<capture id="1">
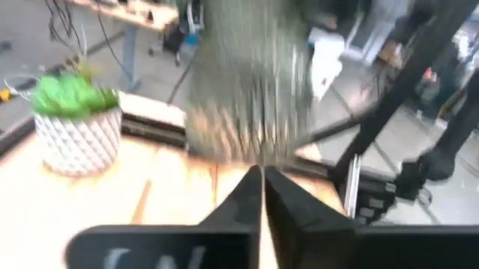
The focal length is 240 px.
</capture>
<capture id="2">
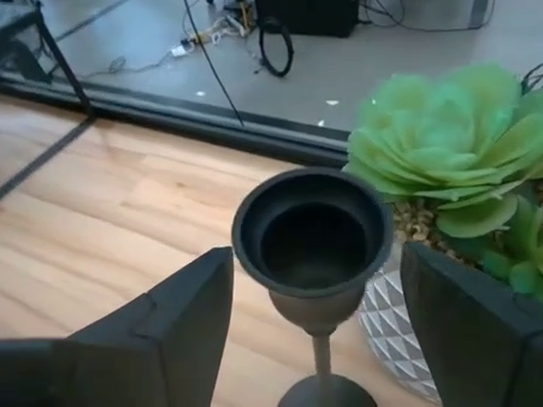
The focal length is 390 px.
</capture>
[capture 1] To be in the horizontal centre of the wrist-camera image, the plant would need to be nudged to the right.
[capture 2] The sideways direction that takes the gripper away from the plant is left.
